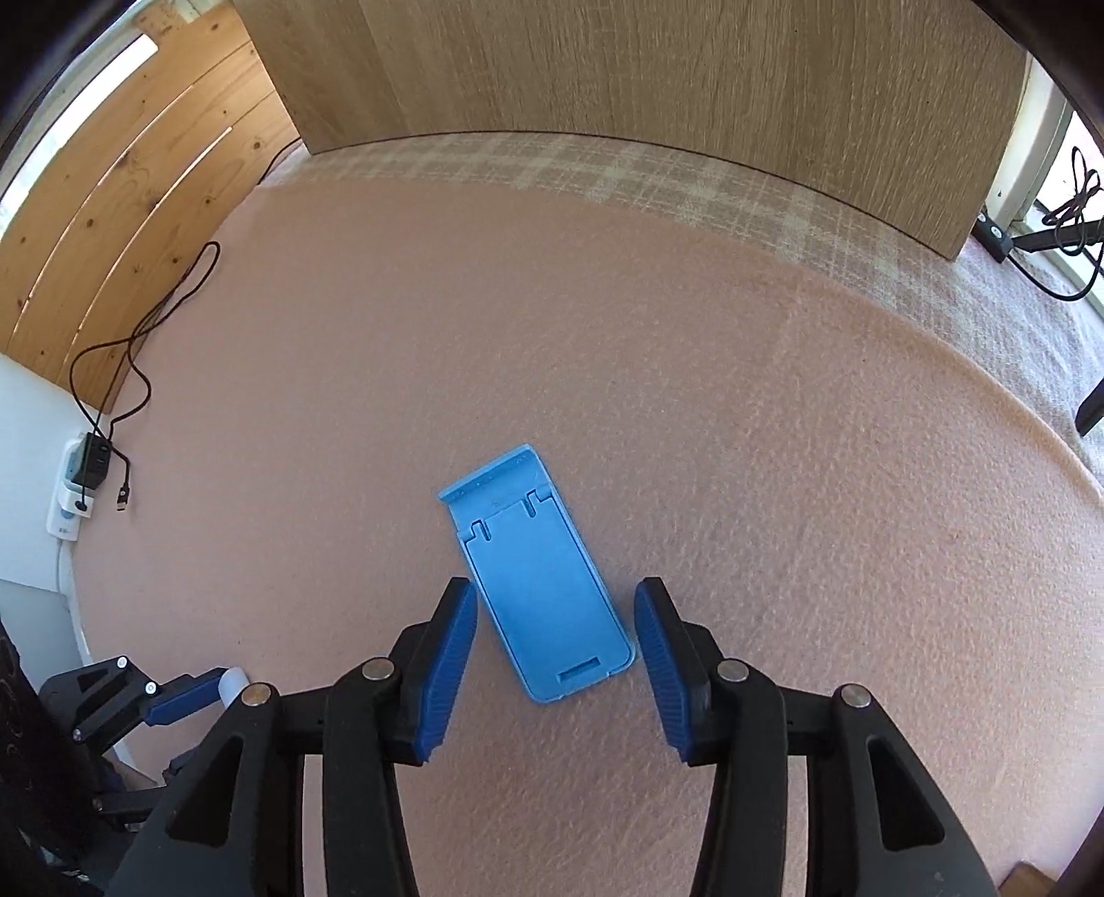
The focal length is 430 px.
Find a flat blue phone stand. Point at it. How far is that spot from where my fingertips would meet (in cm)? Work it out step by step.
Where the fingertips would meet: pixel (557, 593), depth ~ 12.9 cm
Flat blue phone stand: pixel (541, 578), depth ~ 13.8 cm
Forward = object depth - fingertip depth = 13.8 - 12.9 = 0.9 cm
Right of the fingertips ~ -0.5 cm
Down from the fingertips ~ -0.3 cm
Straight-line distance = sqrt(forward**2 + right**2 + down**2) = sqrt(0.9**2 + (-0.5)**2 + (-0.3)**2) = 1.1 cm
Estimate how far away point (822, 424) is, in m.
0.133
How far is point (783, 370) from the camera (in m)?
0.141
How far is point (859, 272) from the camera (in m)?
0.144
